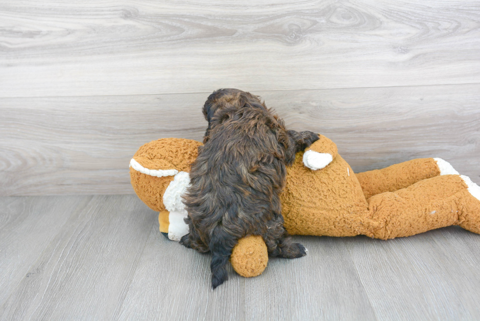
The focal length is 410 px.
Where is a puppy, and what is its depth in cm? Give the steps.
Position in the image: (240, 179)
Opposite edges: (221, 283), (251, 95)
Apparent size = √((251 − 221)² + (283 − 95)²) = 190 px
True size ≈ 26.0 cm
Distance = focal length × true size ÷ apparent size = 410 × 26.0 ÷ 190 = 56.1 cm
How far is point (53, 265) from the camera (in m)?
0.627
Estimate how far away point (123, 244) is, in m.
0.668
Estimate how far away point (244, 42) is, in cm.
70.6
